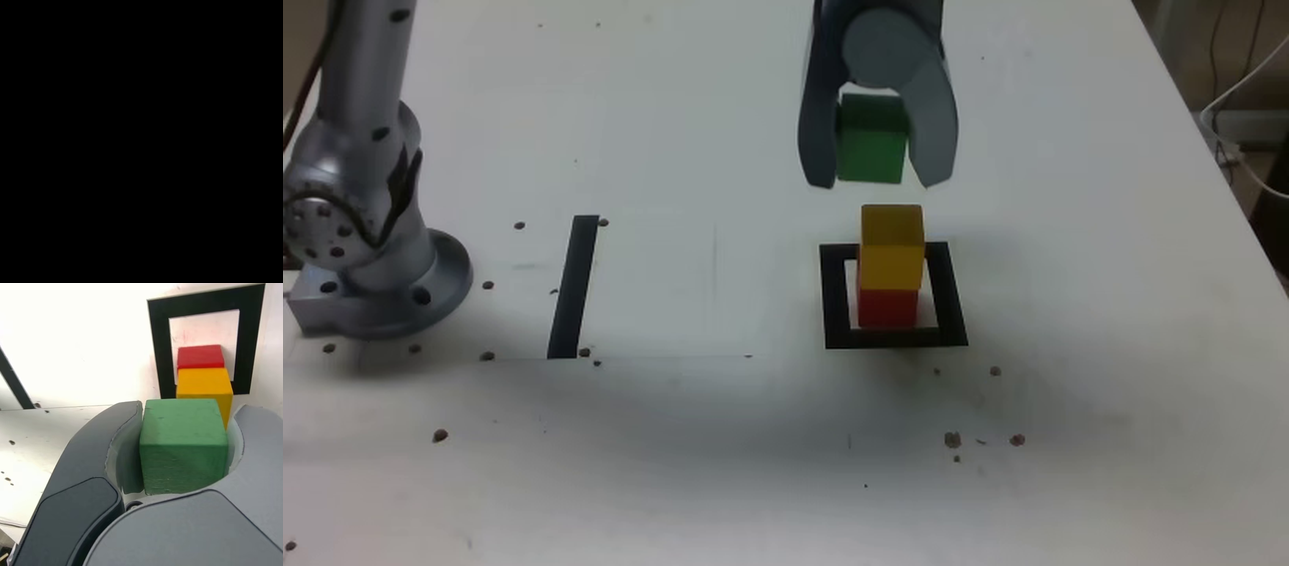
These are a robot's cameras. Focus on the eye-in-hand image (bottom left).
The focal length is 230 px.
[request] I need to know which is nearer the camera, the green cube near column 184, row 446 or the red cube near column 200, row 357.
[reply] the green cube
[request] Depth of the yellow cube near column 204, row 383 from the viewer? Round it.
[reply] 7 in
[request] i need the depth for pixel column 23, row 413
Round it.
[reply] 13 in
